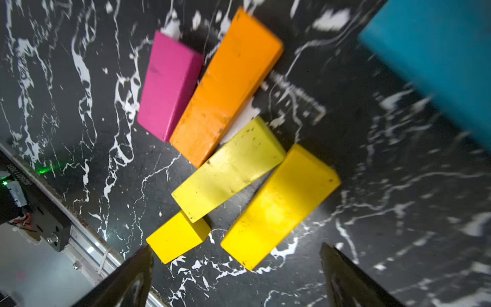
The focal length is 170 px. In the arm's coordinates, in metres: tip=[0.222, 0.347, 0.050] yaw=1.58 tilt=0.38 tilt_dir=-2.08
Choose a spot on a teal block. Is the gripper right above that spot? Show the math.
Teal block: pixel (438, 57)
Spot straight below the gripper: (251, 224)
Gap right in the image ~ 0.075 m
Gap up in the image ~ 0.091 m
Image right, in the arm's axes = (cos(yaw), sin(yaw)) = (cos(1.58), sin(1.58)) = (-0.009, 1.000)
Image up, in the arm's axes = (-sin(yaw), cos(yaw)) = (-1.000, -0.009)
Move = gap right * image right + gap up * image up = 0.075 * (-0.009, 1.000) + 0.091 * (-1.000, -0.009) = (-0.092, 0.074) m
New position = tip + move = (0.222, 0.347) + (-0.092, 0.074) = (0.130, 0.421) m
Distance to move = sqrt((-0.092)**2 + 0.074**2) = 0.118 m
Lined up (within 0.02 m)? 0.118 >= 0.02, so no
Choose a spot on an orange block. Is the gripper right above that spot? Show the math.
Orange block: pixel (228, 85)
Spot straight below the gripper: (251, 224)
Gap right in the image ~ -0.015 m
Gap up in the image ~ 0.084 m
Image right, in the arm's axes = (cos(yaw), sin(yaw)) = (cos(1.58), sin(1.58)) = (-0.009, 1.000)
Image up, in the arm's axes = (-sin(yaw), cos(yaw)) = (-1.000, -0.009)
Move = gap right * image right + gap up * image up = -0.015 * (-0.009, 1.000) + 0.084 * (-1.000, -0.009) = (-0.084, -0.016) m
New position = tip + move = (0.222, 0.347) + (-0.084, -0.016) = (0.138, 0.331) m
Distance to move = sqrt((-0.084)**2 + (-0.016)**2) = 0.086 m
Lined up (within 0.02 m)? 0.086 >= 0.02, so no
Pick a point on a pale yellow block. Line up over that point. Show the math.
Pale yellow block: pixel (228, 170)
Spot straight below the gripper: (251, 224)
Gap right in the image ~ -0.017 m
Gap up in the image ~ 0.034 m
Image right, in the arm's axes = (cos(yaw), sin(yaw)) = (cos(1.58), sin(1.58)) = (-0.009, 1.000)
Image up, in the arm's axes = (-sin(yaw), cos(yaw)) = (-1.000, -0.009)
Move = gap right * image right + gap up * image up = -0.017 * (-0.009, 1.000) + 0.034 * (-1.000, -0.009) = (-0.034, -0.017) m
New position = tip + move = (0.222, 0.347) + (-0.034, -0.017) = (0.188, 0.330) m
Distance to move = sqrt((-0.034)**2 + (-0.017)**2) = 0.038 m
Lined up before moving (within 0.02 m)? 0.038 >= 0.02, so no
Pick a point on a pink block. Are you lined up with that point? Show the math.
Pink block: pixel (170, 85)
Spot straight below the gripper: (251, 224)
Gap right in the image ~ -0.055 m
Gap up in the image ~ 0.085 m
Image right, in the arm's axes = (cos(yaw), sin(yaw)) = (cos(1.58), sin(1.58)) = (-0.009, 1.000)
Image up, in the arm's axes = (-sin(yaw), cos(yaw)) = (-1.000, -0.009)
Move = gap right * image right + gap up * image up = -0.055 * (-0.009, 1.000) + 0.085 * (-1.000, -0.009) = (-0.085, -0.056) m
New position = tip + move = (0.222, 0.347) + (-0.085, -0.056) = (0.137, 0.291) m
Distance to move = sqrt((-0.085)**2 + (-0.056)**2) = 0.102 m
Lined up (within 0.02 m)? 0.102 >= 0.02, so no
